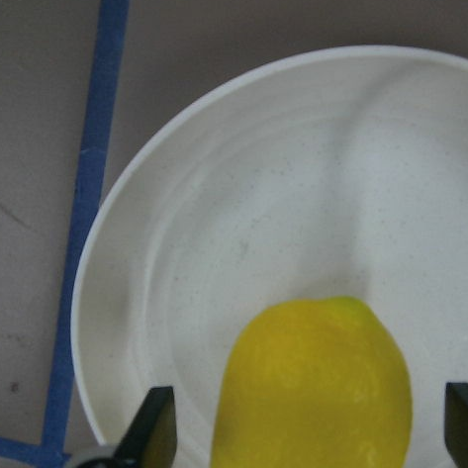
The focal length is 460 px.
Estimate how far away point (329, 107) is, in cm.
14.2
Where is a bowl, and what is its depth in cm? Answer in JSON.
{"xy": [404, 180], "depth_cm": 15.0}
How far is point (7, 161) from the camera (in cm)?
15.9
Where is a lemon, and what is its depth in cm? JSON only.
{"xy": [316, 394], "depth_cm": 13.1}
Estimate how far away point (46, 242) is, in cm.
16.4
